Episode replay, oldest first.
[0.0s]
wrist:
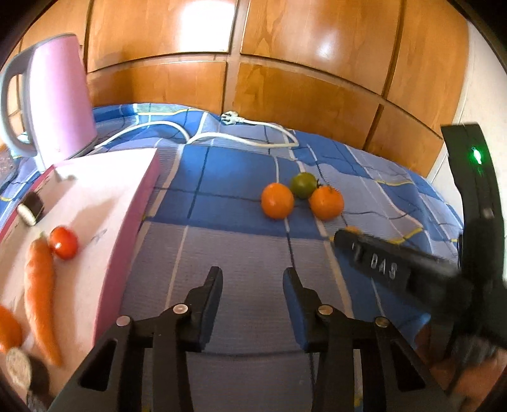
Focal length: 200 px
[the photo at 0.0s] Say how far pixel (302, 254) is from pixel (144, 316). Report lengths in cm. About 13.7 centimeters
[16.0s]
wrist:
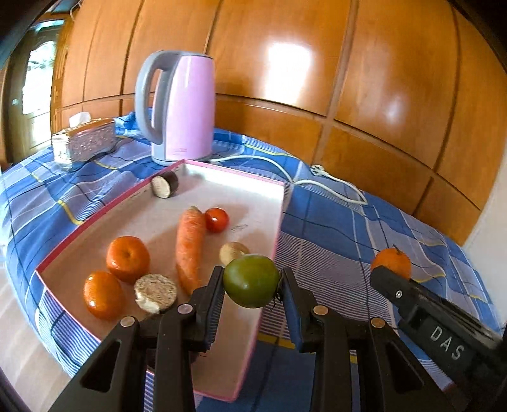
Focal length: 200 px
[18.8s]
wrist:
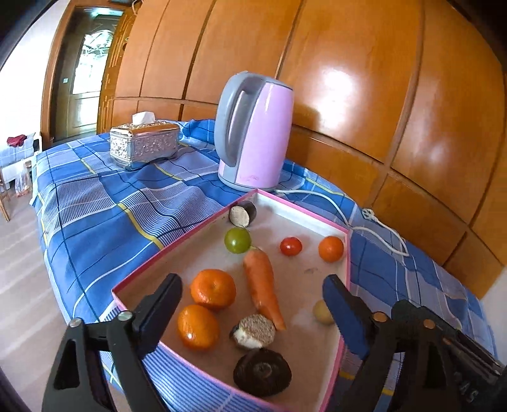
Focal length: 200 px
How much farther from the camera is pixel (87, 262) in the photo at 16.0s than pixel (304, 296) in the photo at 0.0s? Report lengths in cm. 5.4 centimeters
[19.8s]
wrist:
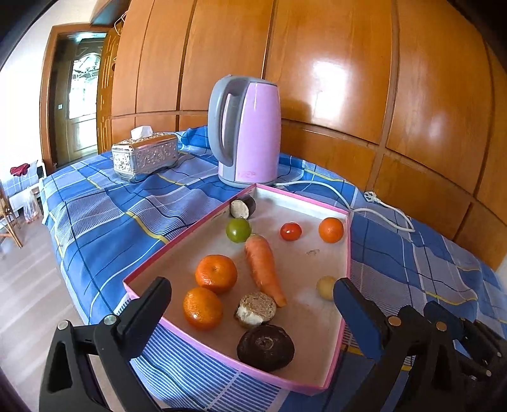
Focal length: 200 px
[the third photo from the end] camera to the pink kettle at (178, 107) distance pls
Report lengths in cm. About 30.2 centimeters
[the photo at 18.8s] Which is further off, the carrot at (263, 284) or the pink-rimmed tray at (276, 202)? The pink-rimmed tray
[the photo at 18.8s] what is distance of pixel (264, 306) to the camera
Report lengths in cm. About 16.6 centimeters
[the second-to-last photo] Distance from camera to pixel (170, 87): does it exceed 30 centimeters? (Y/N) Y
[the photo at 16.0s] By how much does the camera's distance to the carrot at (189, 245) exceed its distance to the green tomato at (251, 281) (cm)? About 6.6 centimeters
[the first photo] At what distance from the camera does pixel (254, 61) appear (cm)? About 31.0 centimeters
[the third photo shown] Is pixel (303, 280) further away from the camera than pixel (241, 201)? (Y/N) N
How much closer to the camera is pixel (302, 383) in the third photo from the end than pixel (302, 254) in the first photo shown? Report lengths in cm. 6.6 centimeters
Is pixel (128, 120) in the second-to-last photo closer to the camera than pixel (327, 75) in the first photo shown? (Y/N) N
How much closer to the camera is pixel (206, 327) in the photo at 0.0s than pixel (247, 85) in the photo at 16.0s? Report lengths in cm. 37.6 centimeters
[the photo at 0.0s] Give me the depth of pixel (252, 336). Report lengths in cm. About 10.9 centimeters
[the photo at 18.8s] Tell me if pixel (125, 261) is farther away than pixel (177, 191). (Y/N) N
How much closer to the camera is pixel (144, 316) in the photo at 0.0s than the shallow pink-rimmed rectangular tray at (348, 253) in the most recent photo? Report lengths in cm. 11.6 centimeters
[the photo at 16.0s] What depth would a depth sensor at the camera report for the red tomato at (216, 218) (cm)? About 21.1 centimeters
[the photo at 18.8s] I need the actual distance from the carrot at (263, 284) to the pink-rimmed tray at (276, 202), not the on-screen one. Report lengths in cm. About 20.0 centimeters
